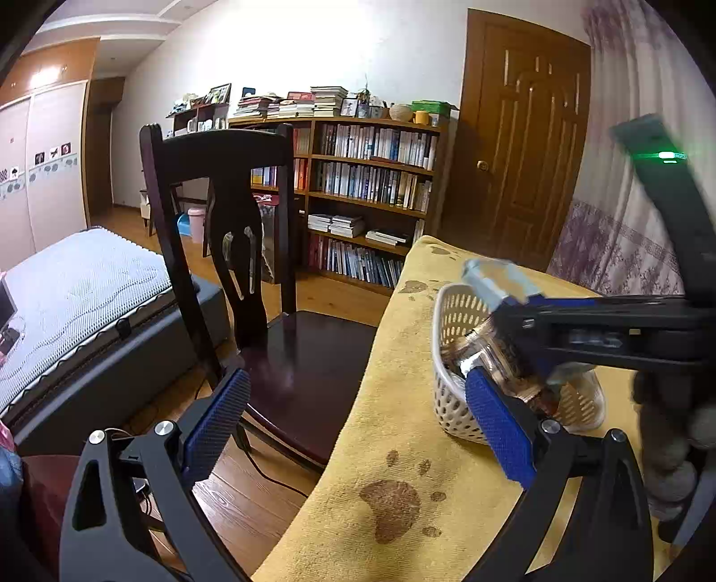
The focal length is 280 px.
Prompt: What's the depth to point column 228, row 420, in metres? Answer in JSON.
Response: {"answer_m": 0.086}

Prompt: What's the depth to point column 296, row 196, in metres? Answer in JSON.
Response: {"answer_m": 1.810}

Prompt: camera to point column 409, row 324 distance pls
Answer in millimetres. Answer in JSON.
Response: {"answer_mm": 299}

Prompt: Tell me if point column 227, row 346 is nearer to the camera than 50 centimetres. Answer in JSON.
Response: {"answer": false}

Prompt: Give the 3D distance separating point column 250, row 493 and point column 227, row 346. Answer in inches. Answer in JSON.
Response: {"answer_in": 29.4}

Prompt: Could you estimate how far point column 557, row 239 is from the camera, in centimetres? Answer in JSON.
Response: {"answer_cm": 141.8}

